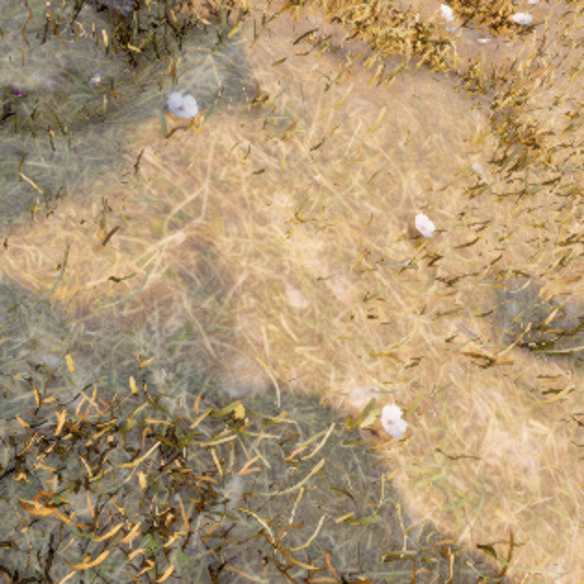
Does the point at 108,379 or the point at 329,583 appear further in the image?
the point at 329,583

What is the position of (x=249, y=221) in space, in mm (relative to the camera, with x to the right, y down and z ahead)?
(-358, -573, 4701)

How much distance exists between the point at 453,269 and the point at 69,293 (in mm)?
3529

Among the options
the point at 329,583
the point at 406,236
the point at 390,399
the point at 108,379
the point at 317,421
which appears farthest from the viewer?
the point at 406,236

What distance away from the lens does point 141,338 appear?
155 inches

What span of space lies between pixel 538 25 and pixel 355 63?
11.9 feet

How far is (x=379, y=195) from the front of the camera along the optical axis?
18.3 ft

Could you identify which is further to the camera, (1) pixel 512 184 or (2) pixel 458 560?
(1) pixel 512 184

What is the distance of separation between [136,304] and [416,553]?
7.72 ft

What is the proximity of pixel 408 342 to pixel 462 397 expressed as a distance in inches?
23.6

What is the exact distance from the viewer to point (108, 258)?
157 inches

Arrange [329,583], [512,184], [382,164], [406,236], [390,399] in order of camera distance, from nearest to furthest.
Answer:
[329,583]
[390,399]
[406,236]
[382,164]
[512,184]

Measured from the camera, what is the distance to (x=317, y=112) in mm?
5596

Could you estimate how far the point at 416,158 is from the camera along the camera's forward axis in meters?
6.08

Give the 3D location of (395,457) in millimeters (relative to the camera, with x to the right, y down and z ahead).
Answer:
(684, 1141, 4667)

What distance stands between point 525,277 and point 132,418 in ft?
13.1

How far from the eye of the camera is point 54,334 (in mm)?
3654

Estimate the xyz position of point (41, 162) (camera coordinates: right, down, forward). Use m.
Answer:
(-1.81, -0.94, 3.97)

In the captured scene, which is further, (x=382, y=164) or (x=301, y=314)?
(x=382, y=164)

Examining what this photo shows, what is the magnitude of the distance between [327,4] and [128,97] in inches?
119

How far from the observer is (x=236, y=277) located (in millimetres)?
4465

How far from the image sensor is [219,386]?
4114 mm

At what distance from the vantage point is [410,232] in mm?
5323
